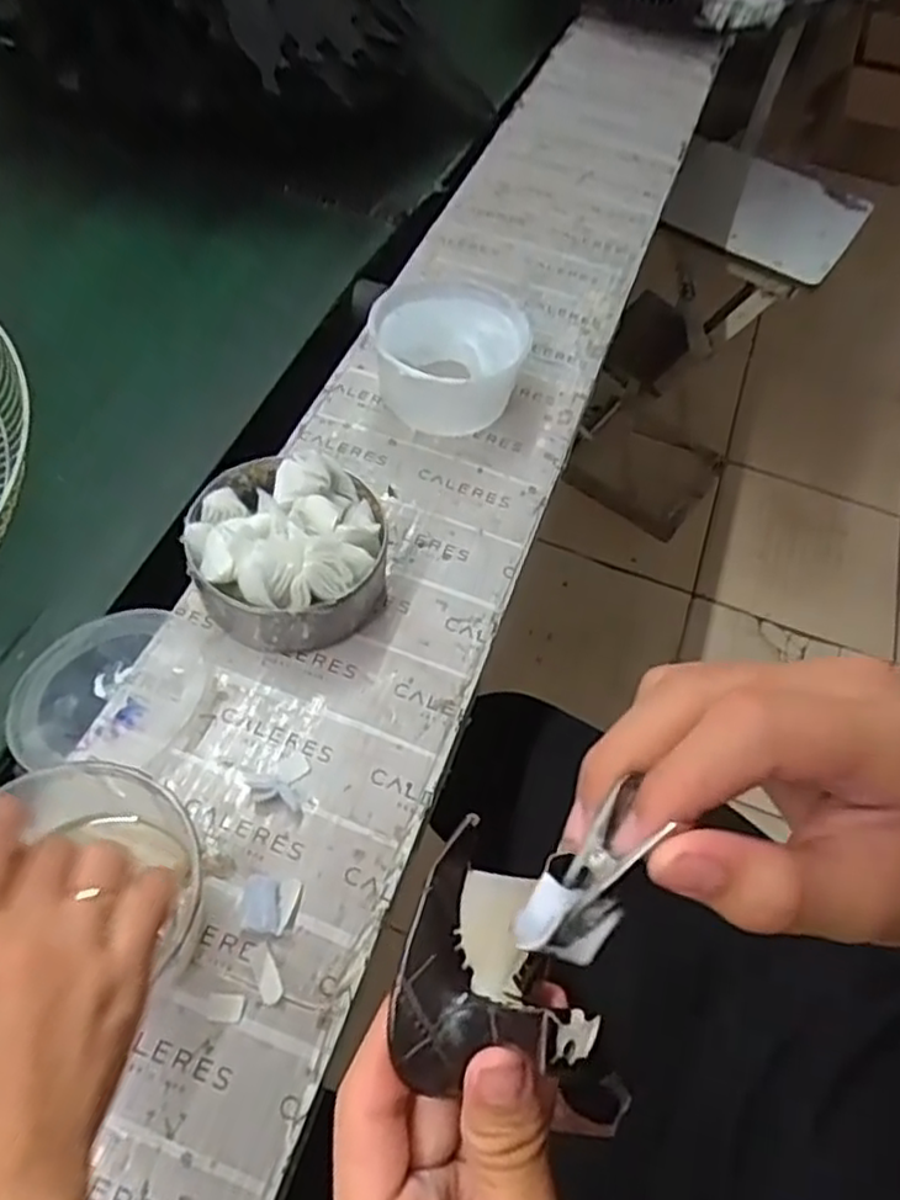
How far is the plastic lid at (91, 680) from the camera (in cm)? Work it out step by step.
Edge pixels: (8, 700), (207, 700)
Physical size ≈ 11.8 cm
Apparent size = 207 - 8 = 199 px
Focal length ≈ 810 px
Depth = focal length × physical size / apparent size = 810 × 11.8 / 199 = 48.0 cm
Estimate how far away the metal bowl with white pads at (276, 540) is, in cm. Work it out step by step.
Edge pixels: (184, 553), (387, 553)
Physical size ≈ 12.5 cm
Apparent size = 387 - 184 = 203 px
Depth = focal length × physical size / apparent size = 810 × 12.5 / 203 = 49.9 cm
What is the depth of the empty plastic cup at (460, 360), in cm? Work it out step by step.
Edge pixels: (370, 339), (532, 339)
Physical size ≈ 12.5 cm
Apparent size = 532 - 370 = 162 px
Depth = focal length × physical size / apparent size = 810 × 12.5 / 162 = 62.5 cm
